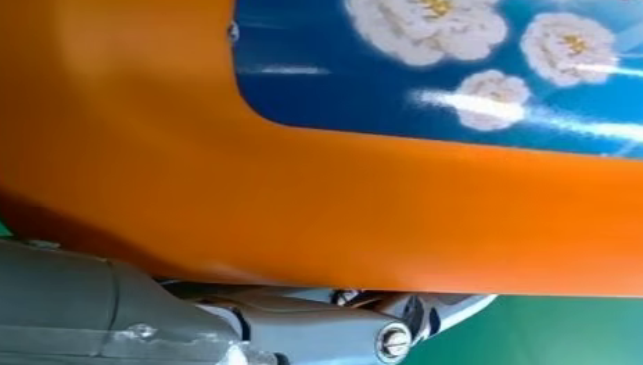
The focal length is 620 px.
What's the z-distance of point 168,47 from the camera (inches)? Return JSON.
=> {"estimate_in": 3.4}
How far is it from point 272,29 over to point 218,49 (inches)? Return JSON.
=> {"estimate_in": 0.3}
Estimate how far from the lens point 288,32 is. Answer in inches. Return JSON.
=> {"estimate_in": 3.5}
